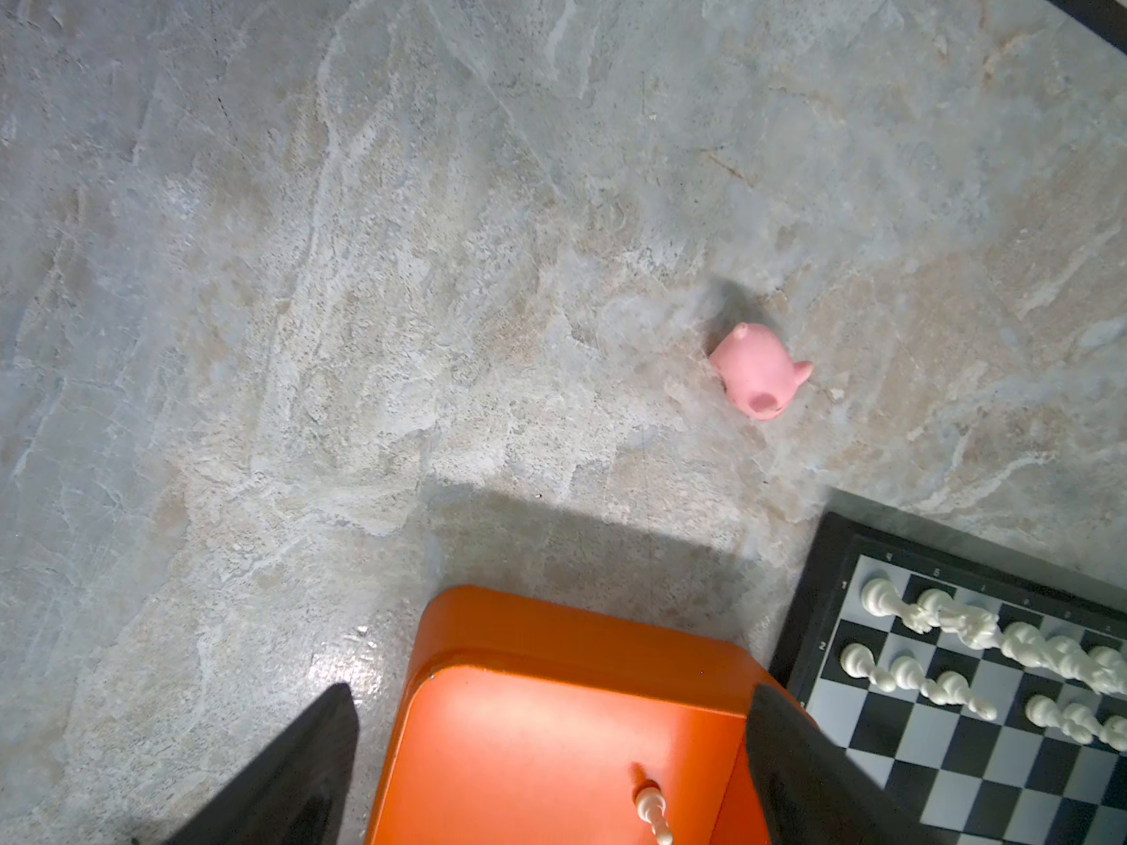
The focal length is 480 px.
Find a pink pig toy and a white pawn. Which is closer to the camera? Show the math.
Pink pig toy: at (754, 365), depth ≈ 21.4 cm
White pawn: at (858, 658), depth ≈ 24.4 cm
Depths: 21.4 < 24.4
Closer to the camera: pink pig toy
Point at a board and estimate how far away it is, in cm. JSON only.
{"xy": [994, 781], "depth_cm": 27.6}
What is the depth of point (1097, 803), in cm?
29.2
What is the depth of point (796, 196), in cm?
23.4
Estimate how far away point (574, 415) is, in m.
0.229
